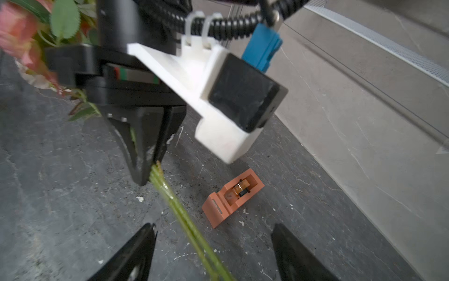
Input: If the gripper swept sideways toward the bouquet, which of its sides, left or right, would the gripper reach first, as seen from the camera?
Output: Right.
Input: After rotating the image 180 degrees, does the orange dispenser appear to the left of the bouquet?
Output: Yes.
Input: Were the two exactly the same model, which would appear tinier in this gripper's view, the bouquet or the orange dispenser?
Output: The orange dispenser.
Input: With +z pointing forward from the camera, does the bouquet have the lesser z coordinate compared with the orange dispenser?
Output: Yes.
